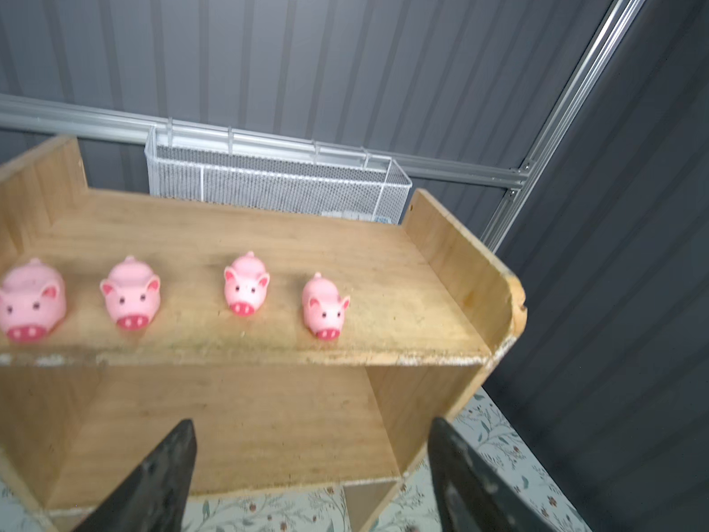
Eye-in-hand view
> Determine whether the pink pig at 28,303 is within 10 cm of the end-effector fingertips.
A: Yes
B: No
B
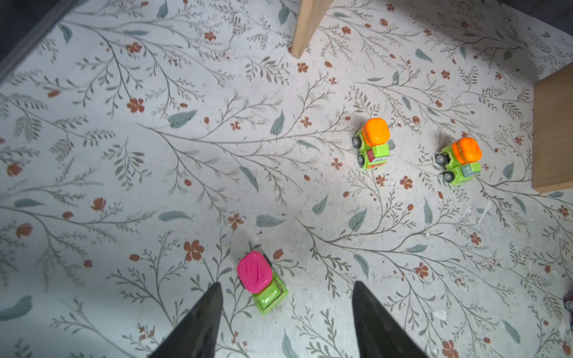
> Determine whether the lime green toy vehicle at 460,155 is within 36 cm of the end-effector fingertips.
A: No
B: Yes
B
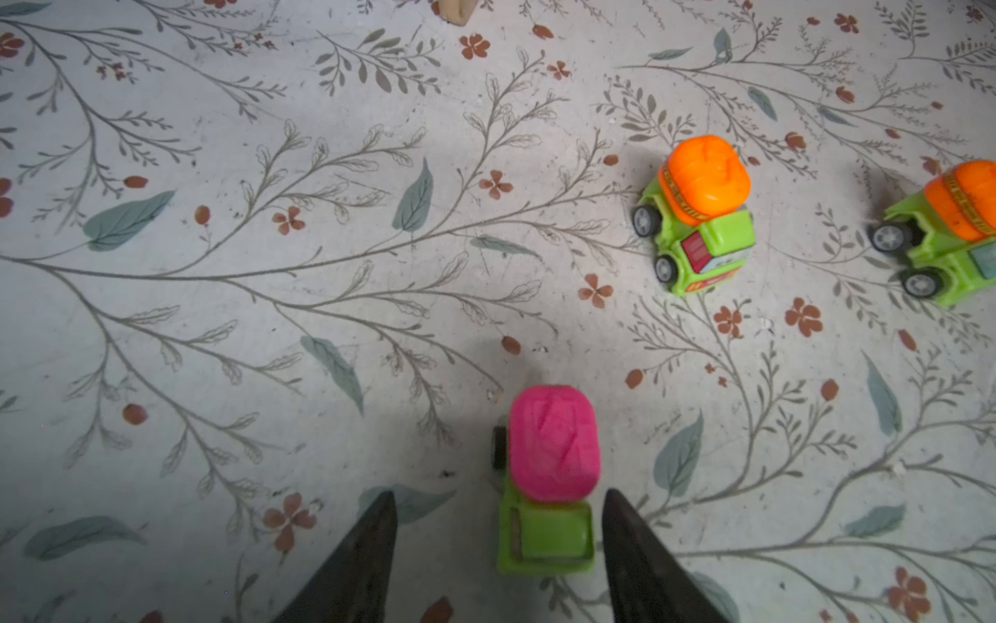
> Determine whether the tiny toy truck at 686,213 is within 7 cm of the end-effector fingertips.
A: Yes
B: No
B
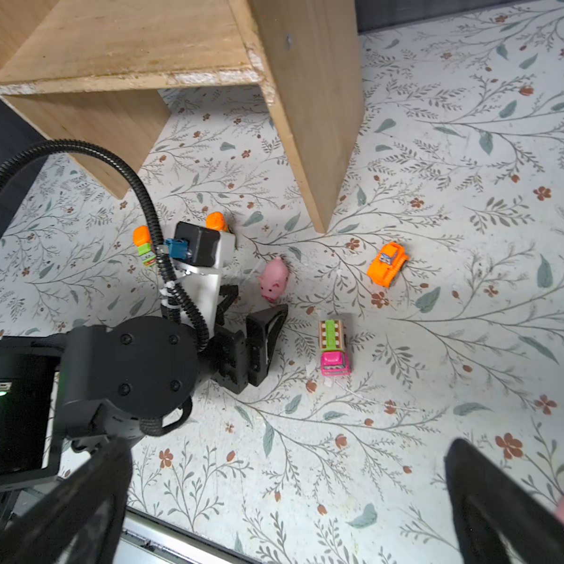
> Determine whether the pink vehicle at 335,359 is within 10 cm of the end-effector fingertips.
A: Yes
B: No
B
